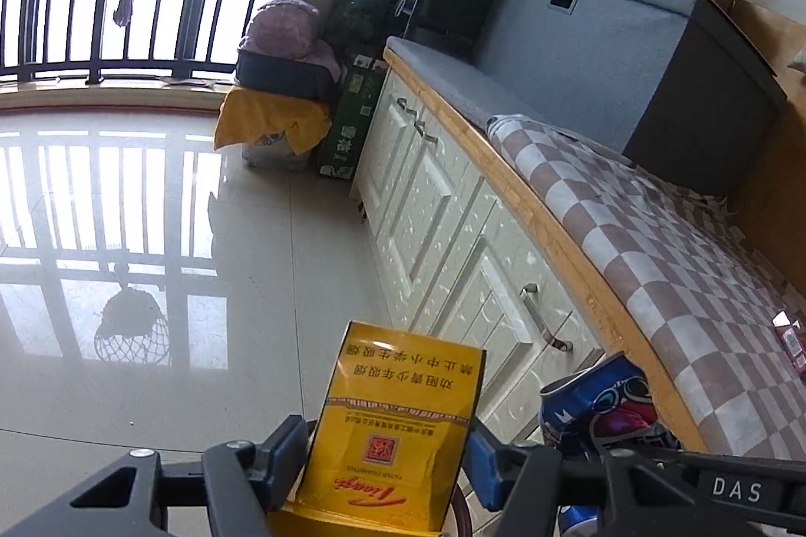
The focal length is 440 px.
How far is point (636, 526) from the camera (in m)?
0.061
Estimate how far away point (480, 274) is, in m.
0.631
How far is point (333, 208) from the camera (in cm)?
132.8
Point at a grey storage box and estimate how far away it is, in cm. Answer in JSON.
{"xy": [634, 62], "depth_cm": 54.8}
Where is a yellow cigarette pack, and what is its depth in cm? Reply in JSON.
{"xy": [388, 444], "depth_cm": 12.9}
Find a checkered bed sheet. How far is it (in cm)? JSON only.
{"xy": [706, 298], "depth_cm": 35.0}
